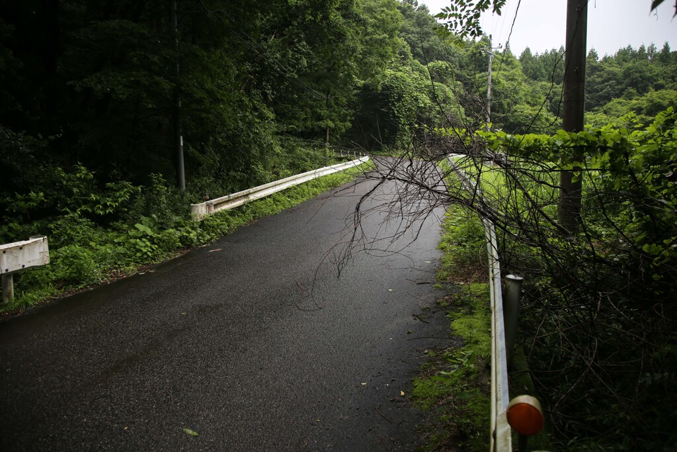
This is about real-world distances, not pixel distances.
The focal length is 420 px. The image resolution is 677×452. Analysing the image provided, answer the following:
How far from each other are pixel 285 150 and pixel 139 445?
1895 centimetres

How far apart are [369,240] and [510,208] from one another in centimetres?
458

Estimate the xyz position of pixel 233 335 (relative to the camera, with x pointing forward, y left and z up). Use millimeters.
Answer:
(4742, 1183, -1231)

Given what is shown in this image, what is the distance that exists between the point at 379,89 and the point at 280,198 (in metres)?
20.0

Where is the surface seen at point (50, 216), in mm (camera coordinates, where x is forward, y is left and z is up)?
(8680, 5948, 191)

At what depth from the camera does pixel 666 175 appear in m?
4.01

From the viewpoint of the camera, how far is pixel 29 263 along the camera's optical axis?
5.80 meters

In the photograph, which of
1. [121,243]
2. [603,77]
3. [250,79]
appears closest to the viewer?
[121,243]

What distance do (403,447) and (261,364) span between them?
65.7 inches

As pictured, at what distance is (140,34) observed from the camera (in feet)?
30.9

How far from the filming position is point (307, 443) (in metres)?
3.04

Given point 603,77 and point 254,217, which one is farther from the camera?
point 603,77

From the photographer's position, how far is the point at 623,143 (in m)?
3.79

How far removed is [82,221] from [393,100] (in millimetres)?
31980

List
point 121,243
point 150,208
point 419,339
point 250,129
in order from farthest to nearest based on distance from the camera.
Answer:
point 250,129, point 150,208, point 121,243, point 419,339

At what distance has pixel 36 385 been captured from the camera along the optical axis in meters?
3.71

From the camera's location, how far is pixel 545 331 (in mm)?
4438

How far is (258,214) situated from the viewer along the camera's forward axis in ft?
38.3

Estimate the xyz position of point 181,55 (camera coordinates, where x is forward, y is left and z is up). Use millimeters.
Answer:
(10008, 3740, 4063)

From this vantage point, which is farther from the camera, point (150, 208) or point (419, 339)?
point (150, 208)

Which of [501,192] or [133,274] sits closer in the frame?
[501,192]

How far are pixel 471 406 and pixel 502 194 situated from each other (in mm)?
2537

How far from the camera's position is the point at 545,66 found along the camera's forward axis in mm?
60406
